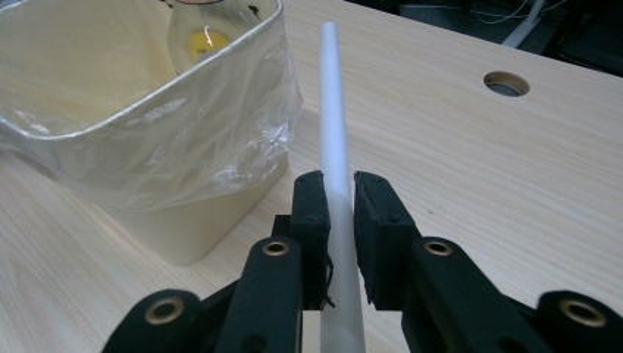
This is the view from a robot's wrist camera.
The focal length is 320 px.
Between the spot at pixel [491, 53] and the thin white plastic rod at [335, 138], the lens is nearest to the thin white plastic rod at [335, 138].
Between the spot at pixel [284, 90] and the spot at pixel [438, 141], the lens is nearest to the spot at pixel [284, 90].
Between the spot at pixel [581, 88] and the spot at pixel [351, 162], the lens is nearest to the spot at pixel [351, 162].
